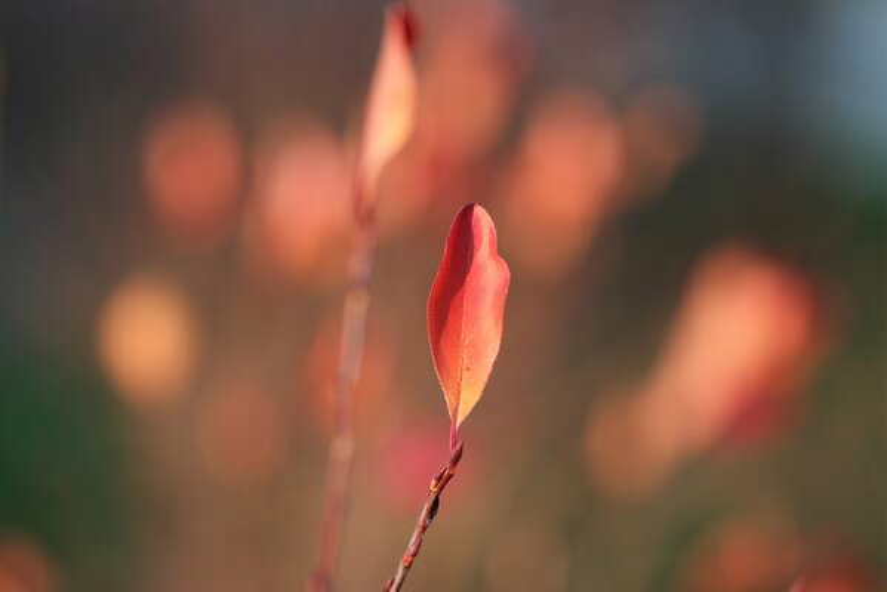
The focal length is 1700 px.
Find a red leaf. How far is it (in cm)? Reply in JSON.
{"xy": [467, 311], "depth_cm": 31.4}
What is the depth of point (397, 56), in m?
0.340
